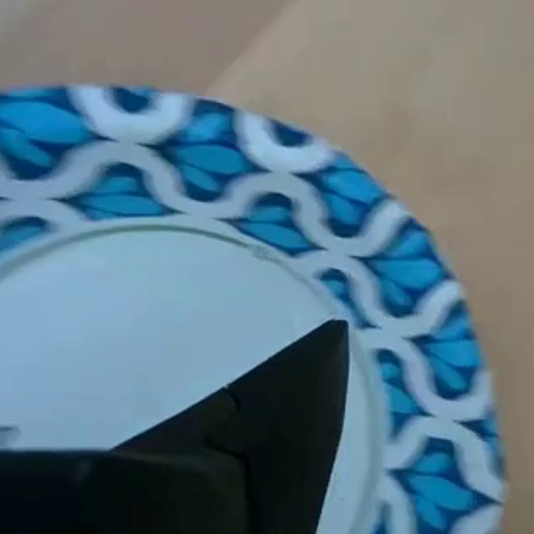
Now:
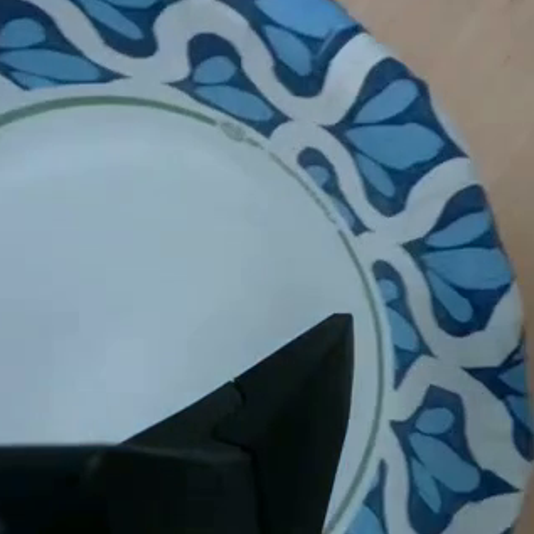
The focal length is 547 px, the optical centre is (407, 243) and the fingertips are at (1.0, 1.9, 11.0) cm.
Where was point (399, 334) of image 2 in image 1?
[395, 402]
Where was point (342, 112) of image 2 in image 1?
[371, 248]
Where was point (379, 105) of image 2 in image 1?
[400, 245]
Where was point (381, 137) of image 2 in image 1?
[402, 267]
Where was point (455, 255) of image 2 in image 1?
[451, 344]
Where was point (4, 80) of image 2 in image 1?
[80, 215]
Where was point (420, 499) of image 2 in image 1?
[423, 521]
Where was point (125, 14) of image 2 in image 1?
[211, 176]
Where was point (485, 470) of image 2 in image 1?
[474, 491]
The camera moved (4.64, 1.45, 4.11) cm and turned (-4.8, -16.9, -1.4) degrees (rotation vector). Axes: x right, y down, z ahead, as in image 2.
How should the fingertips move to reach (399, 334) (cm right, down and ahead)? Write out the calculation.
Match in image 1: (395, 402)
Lens distortion: small
Corrected for the turn = (395, 402) rotated by (4.8, 16.9, 1.4) degrees = (555, 360)
Parallax in x = 555 - 399 = 156 px
Pixels from centre = 555 - 407 = 148 px
Depth = (focal length · move right - pixels from centre · move ahead) / parallax = (547 · 4.64 - 148 · 4.11) / 156 = (2538.08 - 608.28) / 156 = 1929.8 / 156 = 12.4 cm
Right of the camera = (x - centre x) · depth / focal length = (399 - 407) · 12.4 / 547 = -0.2 cm
Down from the camera = (y - centre y) · depth / focal length = (334 - 243) · 12.4 / 547 = 2.1 cm
Offset = (right, down, depth) - fingertips = (-0.2, 2.1, 12.4) - (1.0, 1.9, 11.0) = (-1.2, 0.2, 1.4) cm
Is that point where the fingertips would close? maybe
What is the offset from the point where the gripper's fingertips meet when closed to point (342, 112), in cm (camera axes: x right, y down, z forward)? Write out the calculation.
Match in image 1: (371, 248)
Lens distortion: small
Corrected for the turn = (371, 248) rotated by (4.8, 16.9, 1.4) degrees = (535, 202)
Parallax in x = 535 - 342 = 193 px
Pixels from centre = 535 - 407 = 128 px
Depth = (focal length · move right - pixels from centre · move ahead) / parallax = (547 · 4.64 - 128 · 4.11) / 193 = (2538.08 - 526.08) / 193 = 2012 / 193 = 10.4 cm
Right of the camera = (x - centre x) · depth / focal length = (342 - 407) · 10.4 / 547 = -1.2 cm
Down from the camera = (y - centre y) · depth / focal length = (112 - 243) · 10.4 / 547 = -2.5 cm
Offset = (right, down, depth) - fingertips = (-1.2, -2.5, 10.4) - (1.0, 1.9, 11.0) = (-2.2, -4.4, -0.6) cm
Is that point where the fingertips would close? no
